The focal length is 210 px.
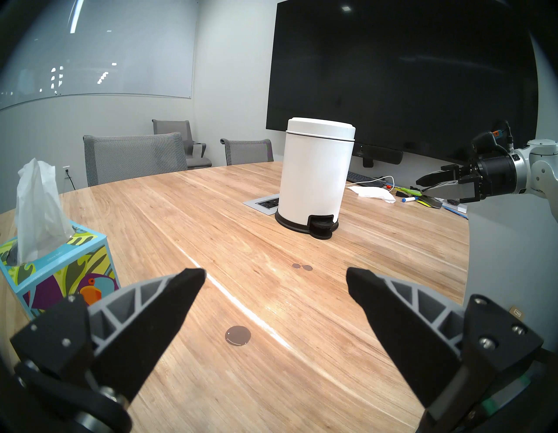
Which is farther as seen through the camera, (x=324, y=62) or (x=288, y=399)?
(x=324, y=62)

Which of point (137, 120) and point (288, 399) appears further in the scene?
point (137, 120)

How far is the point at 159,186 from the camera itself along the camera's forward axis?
74.3 cm

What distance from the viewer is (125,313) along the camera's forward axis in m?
0.068

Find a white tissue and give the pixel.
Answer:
(36, 208)

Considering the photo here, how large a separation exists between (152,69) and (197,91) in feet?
1.843

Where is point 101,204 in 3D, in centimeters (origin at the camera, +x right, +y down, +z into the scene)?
(-52.2, -3.1, 56.0)

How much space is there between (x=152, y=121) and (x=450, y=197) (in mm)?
2790

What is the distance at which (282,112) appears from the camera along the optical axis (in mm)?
1524

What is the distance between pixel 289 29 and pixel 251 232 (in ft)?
5.081

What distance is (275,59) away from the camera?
4.718 feet

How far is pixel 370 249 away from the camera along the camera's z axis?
49.4 centimetres

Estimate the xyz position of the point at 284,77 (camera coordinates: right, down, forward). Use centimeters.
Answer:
(4.7, -98.3, 143.5)

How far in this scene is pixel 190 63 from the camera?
90.07 inches

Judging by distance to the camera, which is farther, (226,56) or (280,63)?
(226,56)

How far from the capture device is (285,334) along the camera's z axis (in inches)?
10.57

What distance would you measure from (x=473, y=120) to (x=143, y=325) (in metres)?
1.308

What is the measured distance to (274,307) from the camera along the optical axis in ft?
1.014
